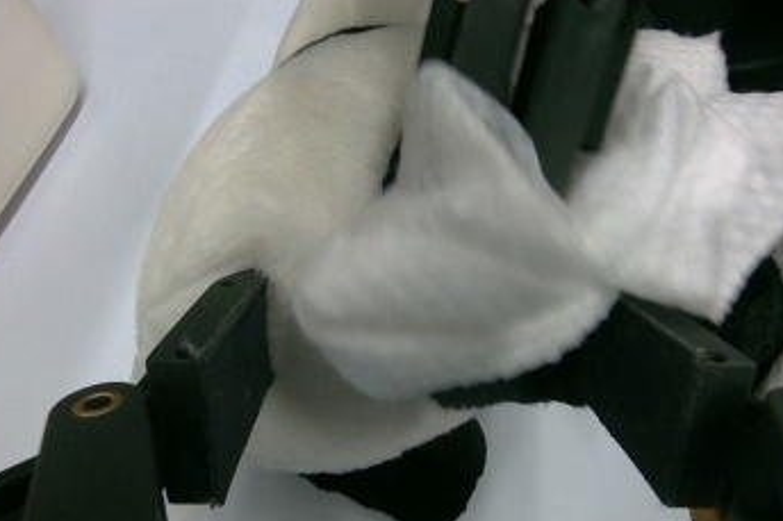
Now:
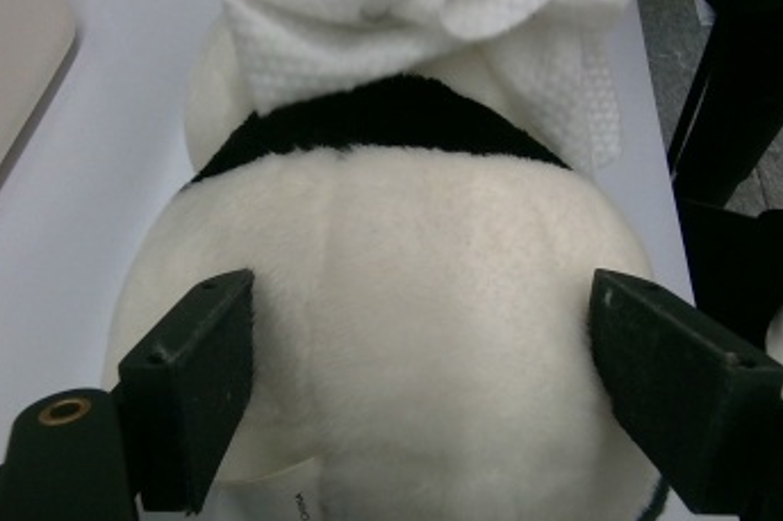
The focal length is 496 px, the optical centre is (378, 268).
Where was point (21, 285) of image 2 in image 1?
[7, 342]
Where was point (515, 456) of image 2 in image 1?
out of view
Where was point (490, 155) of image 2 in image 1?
hidden
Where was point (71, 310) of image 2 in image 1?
[54, 369]
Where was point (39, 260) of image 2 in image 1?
[27, 317]
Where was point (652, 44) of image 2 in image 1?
hidden
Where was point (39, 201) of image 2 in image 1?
[32, 257]
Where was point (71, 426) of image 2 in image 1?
on the gripper
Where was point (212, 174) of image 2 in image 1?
moved
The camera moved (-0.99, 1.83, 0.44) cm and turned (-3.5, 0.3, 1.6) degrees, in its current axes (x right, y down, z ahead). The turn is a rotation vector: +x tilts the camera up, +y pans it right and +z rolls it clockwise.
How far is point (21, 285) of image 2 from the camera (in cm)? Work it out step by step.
Match in image 1: (7, 342)
Lens distortion: small
Without the rotation = (7, 342) rotated by (3.5, -0.3, -1.6) degrees = (8, 322)
Shift in y = 322 - 285 = 37 px
Pixels from centre = 322 - 268 = 54 px
Depth = (focal length × move down - pixels from centre × move ahead) / shift = (496 × 1.83 - 54 × 0.44) / 37 = (907.68 - 23.76) / 37 = 883.92 / 37 = 23.9 cm
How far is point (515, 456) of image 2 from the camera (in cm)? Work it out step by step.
Match in image 1: out of view, so can't triangulate
Depth ≈ 8.4 cm
